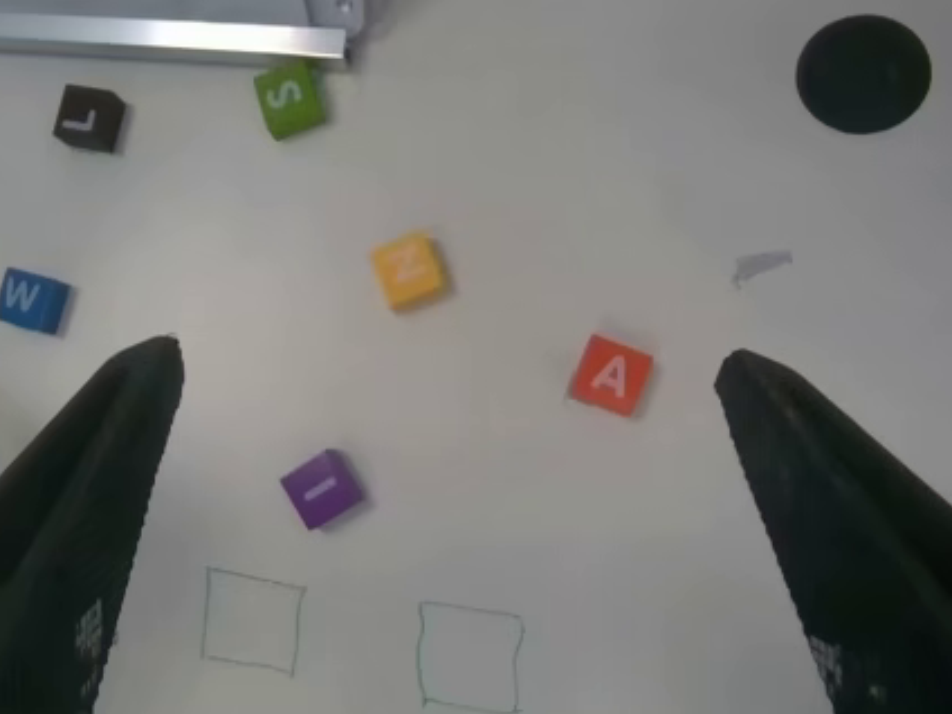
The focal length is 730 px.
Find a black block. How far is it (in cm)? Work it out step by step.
Location: (84, 117)
Edges: (59, 111), (122, 127)
Apparent size = sqrt((122 - 59)**2 + (127 - 111)**2) = 65 px
Physical size ~ 3.4 cm
Distance = focal length * physical size / apparent size = 730 * 3.4 / 65 = 38.2 cm
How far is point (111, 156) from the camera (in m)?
0.403
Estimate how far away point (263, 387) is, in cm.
37.9
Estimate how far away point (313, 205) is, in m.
0.383
